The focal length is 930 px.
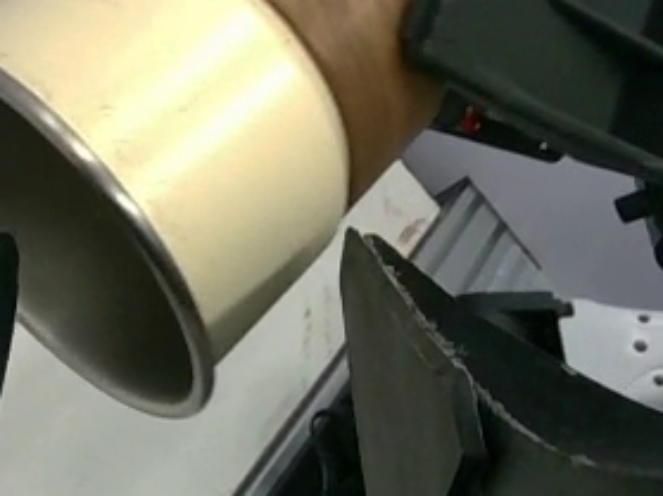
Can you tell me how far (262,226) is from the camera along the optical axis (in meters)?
0.141

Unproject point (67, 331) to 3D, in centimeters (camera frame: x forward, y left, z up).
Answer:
(17.4, 5.0, -1.6)

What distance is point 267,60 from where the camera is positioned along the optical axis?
13.9cm

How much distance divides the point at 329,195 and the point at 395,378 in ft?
0.161

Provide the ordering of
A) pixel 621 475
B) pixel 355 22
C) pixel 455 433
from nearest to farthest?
pixel 621 475, pixel 455 433, pixel 355 22

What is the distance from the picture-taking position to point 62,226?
177mm

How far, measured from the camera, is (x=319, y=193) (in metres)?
0.151

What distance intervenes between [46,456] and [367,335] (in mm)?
354

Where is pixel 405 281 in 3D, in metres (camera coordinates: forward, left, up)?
(0.122, -0.009, -0.004)

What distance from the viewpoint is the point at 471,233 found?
2.582ft

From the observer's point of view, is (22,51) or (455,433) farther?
(22,51)

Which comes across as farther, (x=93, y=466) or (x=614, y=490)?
(x=93, y=466)

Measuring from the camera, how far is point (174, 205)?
0.127 metres

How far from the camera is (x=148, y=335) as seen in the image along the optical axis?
6.69 inches

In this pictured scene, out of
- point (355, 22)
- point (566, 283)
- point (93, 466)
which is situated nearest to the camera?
point (355, 22)

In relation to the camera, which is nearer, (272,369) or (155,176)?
(155,176)

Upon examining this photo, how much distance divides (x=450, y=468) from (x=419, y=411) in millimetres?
14

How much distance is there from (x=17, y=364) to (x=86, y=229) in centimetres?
30.3

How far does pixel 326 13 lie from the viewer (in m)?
0.147

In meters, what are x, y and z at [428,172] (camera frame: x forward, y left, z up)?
(0.827, -0.084, 0.068)

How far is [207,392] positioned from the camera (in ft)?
0.481

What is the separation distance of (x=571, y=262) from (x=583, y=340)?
33.9 cm
